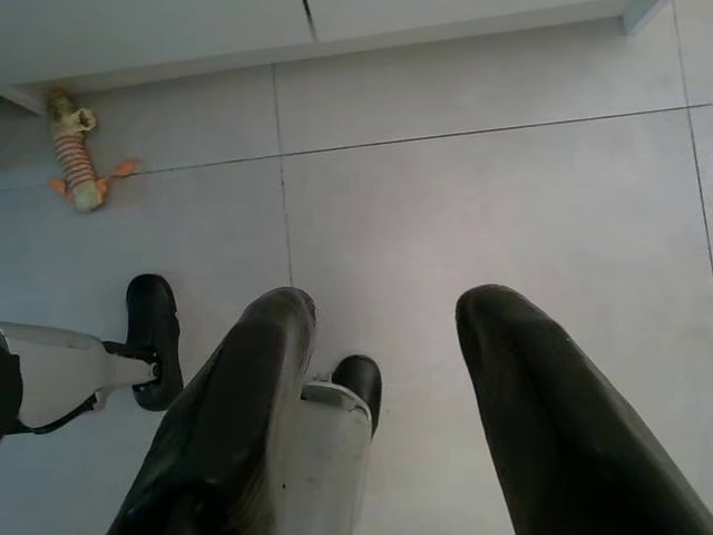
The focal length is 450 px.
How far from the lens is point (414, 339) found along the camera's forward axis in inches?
24.20

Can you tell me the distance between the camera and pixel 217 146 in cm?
64.6

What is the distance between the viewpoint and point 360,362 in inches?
24.08

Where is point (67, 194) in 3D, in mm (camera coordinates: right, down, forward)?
(-429, -99, 656)

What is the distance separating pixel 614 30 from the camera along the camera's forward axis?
1.977 ft

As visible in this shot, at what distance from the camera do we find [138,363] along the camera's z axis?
0.540 m

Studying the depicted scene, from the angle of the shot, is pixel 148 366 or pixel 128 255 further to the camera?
pixel 128 255

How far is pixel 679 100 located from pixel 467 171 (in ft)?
0.965

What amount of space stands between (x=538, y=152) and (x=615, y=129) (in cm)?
10.6

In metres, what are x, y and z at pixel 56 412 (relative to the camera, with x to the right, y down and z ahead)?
(-0.258, 0.129, 0.379)

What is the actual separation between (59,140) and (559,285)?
73.2 centimetres

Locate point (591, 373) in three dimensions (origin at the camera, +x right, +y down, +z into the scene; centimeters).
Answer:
(3.5, 1.7, 6.8)

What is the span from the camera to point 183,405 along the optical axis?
0.063 m

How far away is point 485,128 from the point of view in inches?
24.12

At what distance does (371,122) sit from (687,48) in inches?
16.94

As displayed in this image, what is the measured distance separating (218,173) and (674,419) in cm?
70.8

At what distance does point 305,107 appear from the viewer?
0.633 metres

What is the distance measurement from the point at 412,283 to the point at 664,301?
0.334m

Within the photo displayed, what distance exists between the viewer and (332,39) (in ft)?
1.839
